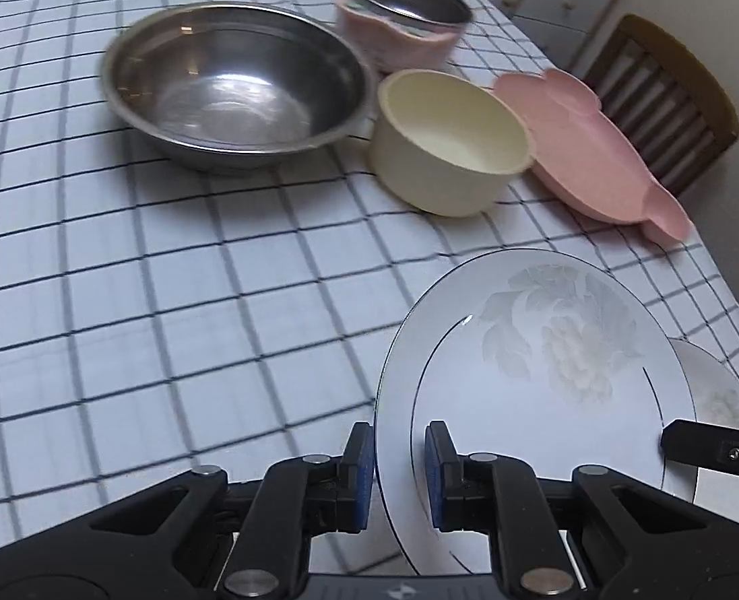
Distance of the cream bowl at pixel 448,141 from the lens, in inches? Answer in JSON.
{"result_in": 14.5}
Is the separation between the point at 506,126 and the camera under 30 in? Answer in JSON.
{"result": true}
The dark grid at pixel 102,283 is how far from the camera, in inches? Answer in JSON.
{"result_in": 9.5}
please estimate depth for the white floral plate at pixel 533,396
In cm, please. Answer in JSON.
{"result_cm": 17.5}
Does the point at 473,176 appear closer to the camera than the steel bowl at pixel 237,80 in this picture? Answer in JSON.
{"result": true}
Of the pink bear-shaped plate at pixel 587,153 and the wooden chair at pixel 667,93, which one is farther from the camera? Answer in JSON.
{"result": "wooden chair"}
